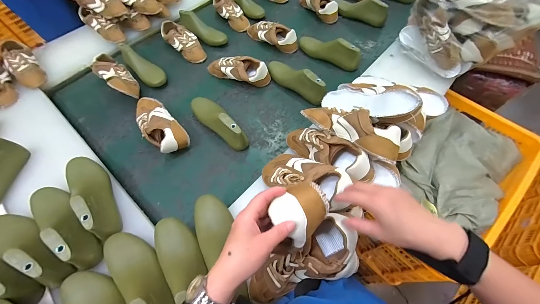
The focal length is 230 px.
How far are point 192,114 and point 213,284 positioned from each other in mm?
636

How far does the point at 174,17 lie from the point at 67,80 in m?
0.503

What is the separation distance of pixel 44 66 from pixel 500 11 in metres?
1.567

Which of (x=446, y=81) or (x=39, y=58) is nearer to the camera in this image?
(x=446, y=81)

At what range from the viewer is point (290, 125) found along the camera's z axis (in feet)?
2.444

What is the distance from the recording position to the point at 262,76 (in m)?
0.794

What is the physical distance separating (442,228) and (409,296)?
1.068 m

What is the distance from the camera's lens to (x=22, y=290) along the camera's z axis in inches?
17.76

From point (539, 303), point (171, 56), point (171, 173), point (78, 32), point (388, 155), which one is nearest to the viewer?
point (539, 303)

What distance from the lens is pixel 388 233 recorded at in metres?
0.293

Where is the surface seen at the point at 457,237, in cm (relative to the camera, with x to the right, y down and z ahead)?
(21.8, 9.9, 26.7)

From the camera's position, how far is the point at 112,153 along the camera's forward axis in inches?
28.44

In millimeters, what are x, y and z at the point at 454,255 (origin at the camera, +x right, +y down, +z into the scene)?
(206, 116, 257)

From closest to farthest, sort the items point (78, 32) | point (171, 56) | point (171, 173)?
point (171, 173) < point (171, 56) < point (78, 32)

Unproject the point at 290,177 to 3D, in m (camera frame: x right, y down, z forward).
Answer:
(0.045, 0.055, 0.489)

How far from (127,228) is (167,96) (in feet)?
1.576

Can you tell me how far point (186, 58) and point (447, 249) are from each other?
0.986 m

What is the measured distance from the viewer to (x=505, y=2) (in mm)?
580

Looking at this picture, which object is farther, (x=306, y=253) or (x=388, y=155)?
(x=388, y=155)

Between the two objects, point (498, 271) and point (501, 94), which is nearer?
point (498, 271)

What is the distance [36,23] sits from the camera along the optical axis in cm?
108.9

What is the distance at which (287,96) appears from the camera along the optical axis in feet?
2.672

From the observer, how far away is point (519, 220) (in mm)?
1054
